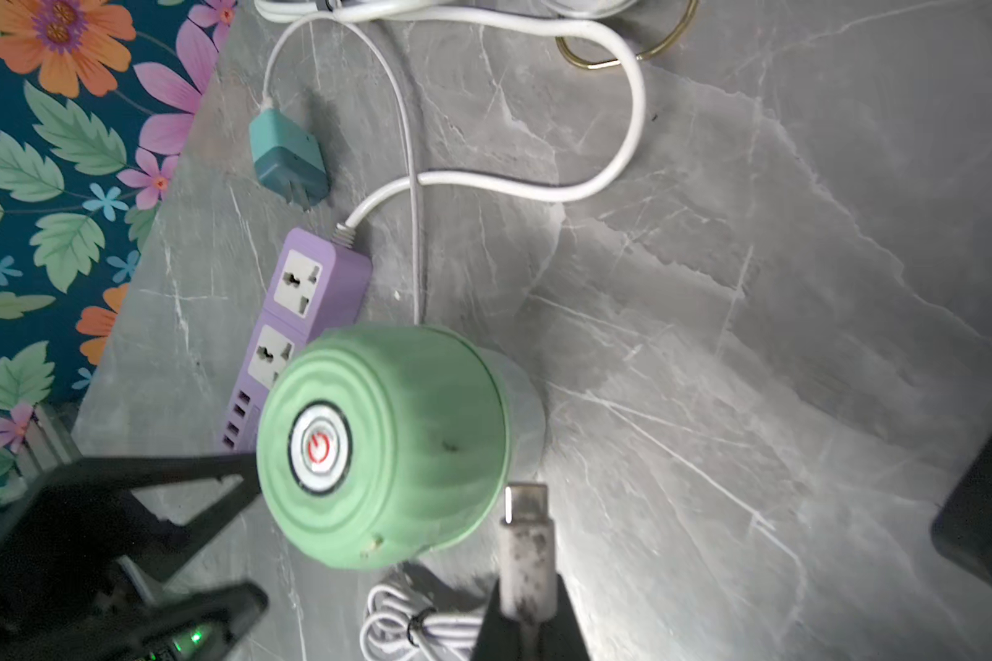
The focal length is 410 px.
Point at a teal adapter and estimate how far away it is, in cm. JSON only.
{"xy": [285, 152], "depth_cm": 27.4}
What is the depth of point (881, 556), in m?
0.17
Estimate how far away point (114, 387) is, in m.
0.41
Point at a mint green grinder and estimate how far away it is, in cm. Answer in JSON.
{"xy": [389, 443], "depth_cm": 12.9}
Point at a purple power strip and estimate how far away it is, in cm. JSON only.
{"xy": [322, 273], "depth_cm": 25.9}
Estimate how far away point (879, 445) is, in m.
0.17
